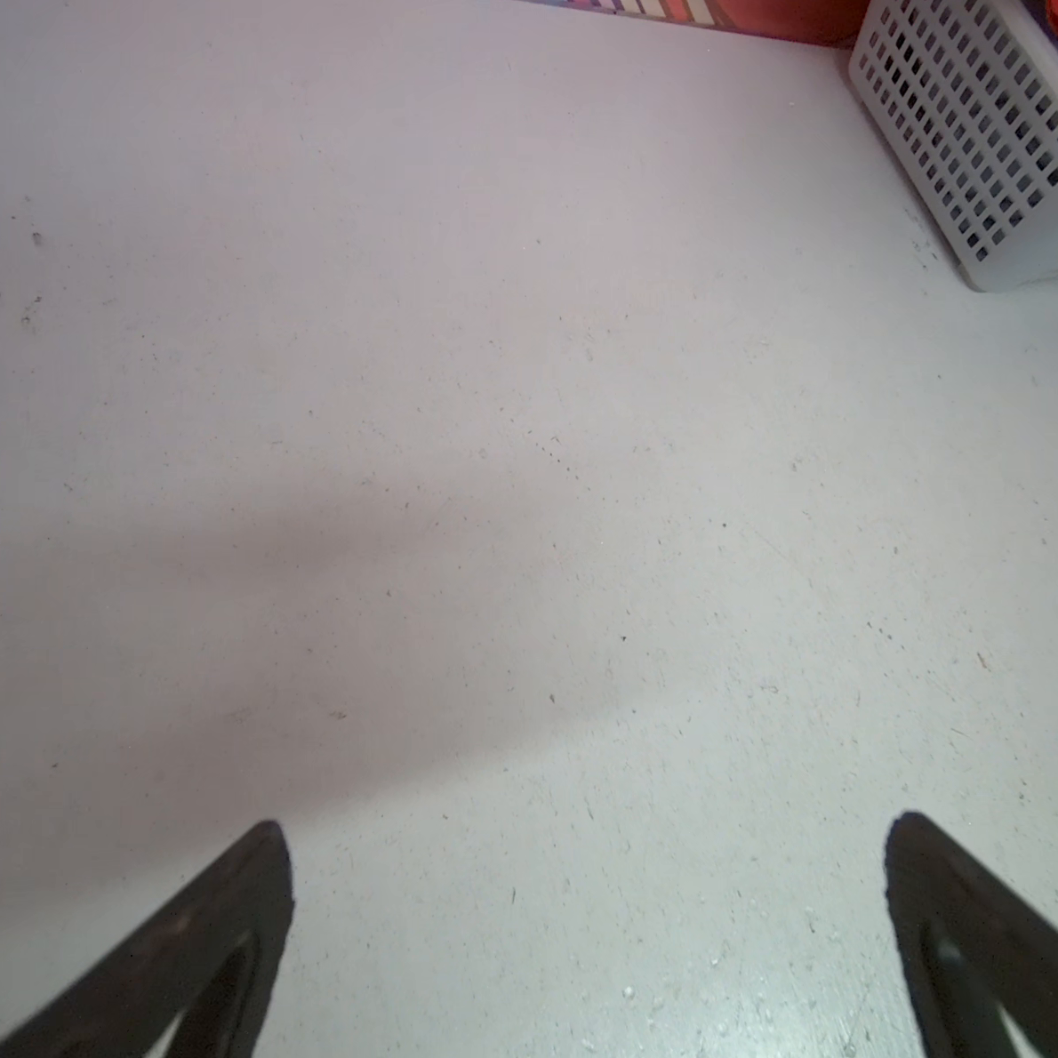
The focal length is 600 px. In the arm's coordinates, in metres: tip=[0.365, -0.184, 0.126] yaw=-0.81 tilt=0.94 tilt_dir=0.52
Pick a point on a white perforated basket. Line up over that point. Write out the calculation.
White perforated basket: pixel (1046, 204)
Going straight down, the gripper lands at: (464, 842)
Error right in the picture ≈ 0.276 m
Error up in the picture ≈ 0.284 m
Picture right, in the arm's axes = (cos(yaw), sin(yaw)) = (cos(-0.81), sin(-0.81)) = (0.689, -0.724)
Picture up, in the arm's axes = (-sin(yaw), cos(yaw)) = (0.724, 0.689)
Move = error right × picture right + error up × picture up = 0.276 × (0.689, -0.724) + 0.284 × (0.724, 0.689) = (0.396, -0.004) m
Target = tip + move = (0.365, -0.184) + (0.396, -0.004) = (0.761, -0.188) m
Length of the move = √(0.396² + (-0.004)²) = 0.396 m
Lined up already (within 0.02 m)? 0.396 ≥ 0.02, so no
